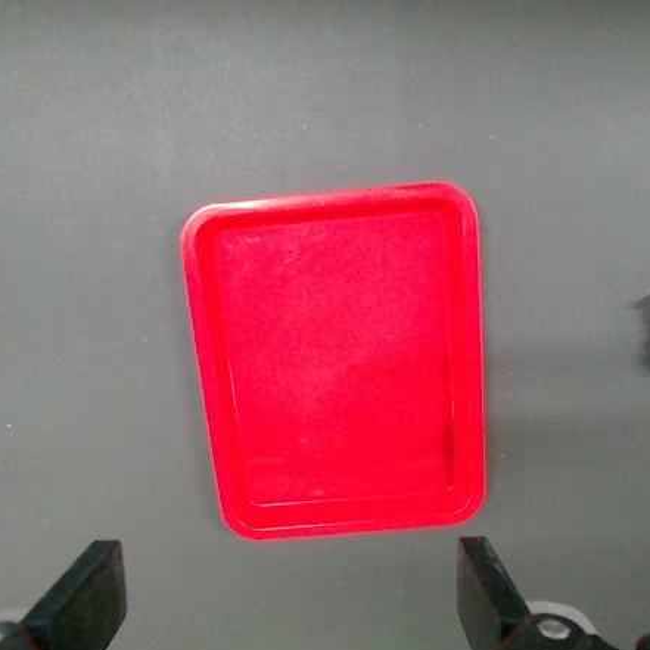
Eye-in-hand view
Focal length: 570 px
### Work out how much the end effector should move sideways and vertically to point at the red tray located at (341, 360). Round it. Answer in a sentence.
That's 0.02 meters right and 0.03 meters up.

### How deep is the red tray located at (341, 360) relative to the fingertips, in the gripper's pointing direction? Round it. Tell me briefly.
0.40 meters more.

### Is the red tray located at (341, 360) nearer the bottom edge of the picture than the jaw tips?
No.

